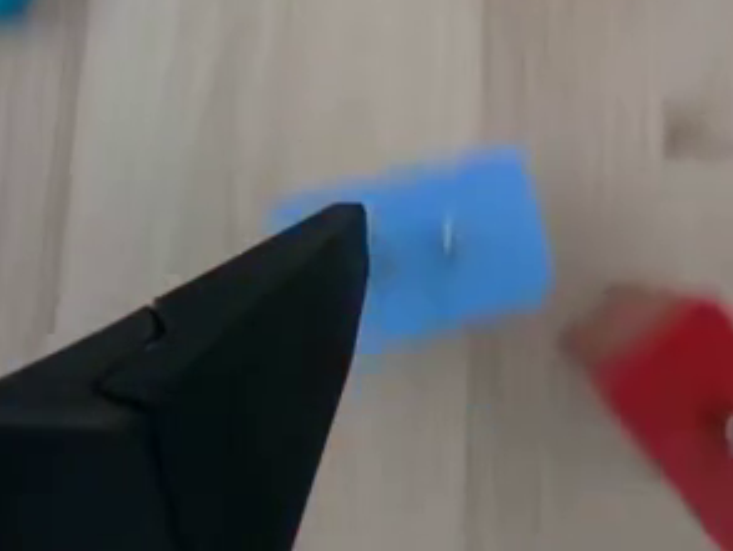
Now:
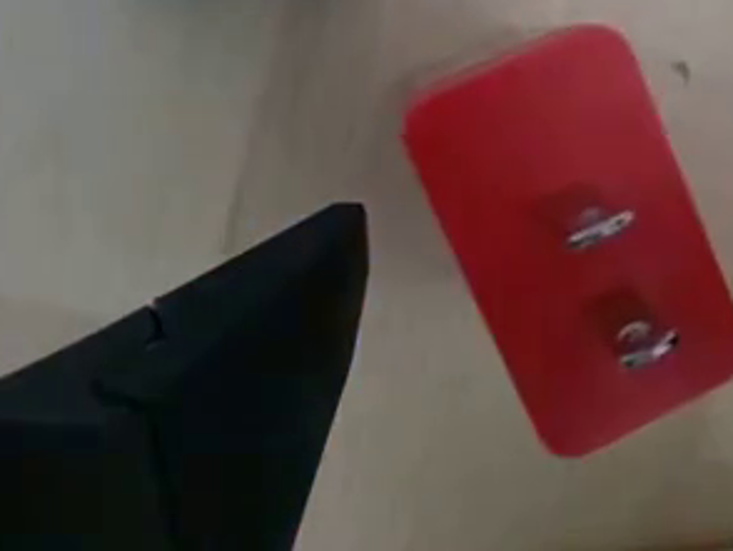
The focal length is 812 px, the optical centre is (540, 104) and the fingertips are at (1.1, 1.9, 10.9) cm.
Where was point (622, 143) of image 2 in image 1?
out of view
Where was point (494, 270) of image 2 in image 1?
[682, 470]
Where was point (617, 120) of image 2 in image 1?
out of view
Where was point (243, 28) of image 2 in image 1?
[458, 351]
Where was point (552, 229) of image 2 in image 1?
[710, 432]
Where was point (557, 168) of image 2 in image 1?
[701, 392]
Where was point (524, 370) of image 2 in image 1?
[712, 523]
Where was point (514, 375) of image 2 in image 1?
[706, 527]
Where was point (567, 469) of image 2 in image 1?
out of view
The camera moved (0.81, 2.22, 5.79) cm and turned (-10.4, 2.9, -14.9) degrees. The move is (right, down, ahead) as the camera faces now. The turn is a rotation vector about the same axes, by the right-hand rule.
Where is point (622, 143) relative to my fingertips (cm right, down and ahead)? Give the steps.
In image 1: out of view, so can't triangulate
Estimated depth ≈ 9.0 cm
Right of the camera = (x - centre x) * depth / focal length = (622 - 540) * 9.0 / 812 = 0.9 cm
Down from the camera = (y - centre y) * depth / focal length = (143 - 104) * 9.0 / 812 = 0.4 cm
Offset = (right, down, depth) - fingertips = (0.9, 0.4, 9.0) - (1.1, 1.9, 10.9) = (-0.2, -1.5, -1.9) cm
Between the fingers? no
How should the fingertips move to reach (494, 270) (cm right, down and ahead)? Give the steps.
In image 1: (682, 470)
Lens distortion: small
Without the rotation = (682, 470) rotated by (10.4, -2.9, 14.9) degrees = (559, 321)
Parallax in x = 559 - 494 = 65 px
Pixels from centre = 559 - 540 = 19 px
Depth = (focal length * move right - pixels from centre * move ahead) / parallax = (812 * 0.81 - 19 * 5.79) / 65 = (657.72 - 110.01) / 65 = 547.71 / 65 = 8.4 cm
Right of the camera = (x - centre x) * depth / focal length = (494 - 540) * 8.4 / 812 = -0.5 cm
Down from the camera = (y - centre y) * depth / focal length = (270 - 104) * 8.4 / 812 = 1.7 cm
Offset = (right, down, depth) - fingertips = (-0.5, 1.7, 8.4) - (1.1, 1.9, 10.9) = (-1.6, -0.2, -2.5) cm
Between the fingers? yes
